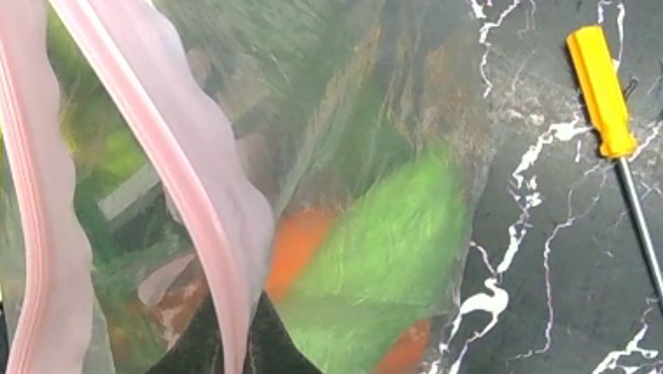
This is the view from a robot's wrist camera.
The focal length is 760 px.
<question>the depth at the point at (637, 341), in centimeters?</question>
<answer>41.0</answer>
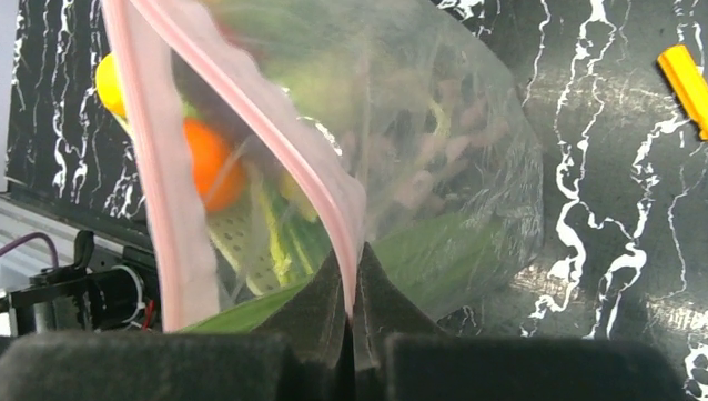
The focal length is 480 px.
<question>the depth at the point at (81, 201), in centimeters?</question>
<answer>60.7</answer>
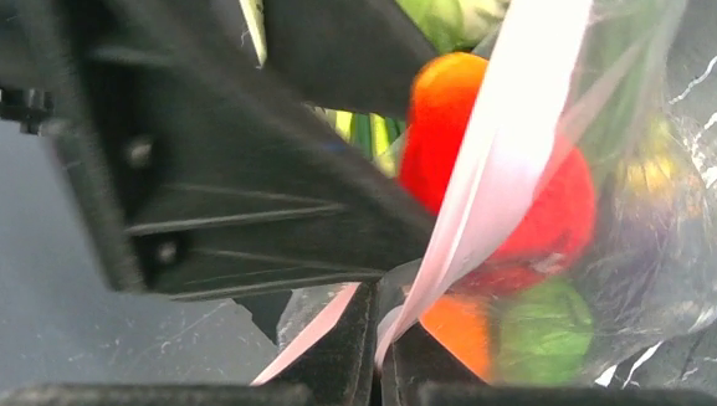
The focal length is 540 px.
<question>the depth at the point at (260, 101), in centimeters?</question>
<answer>10.3</answer>
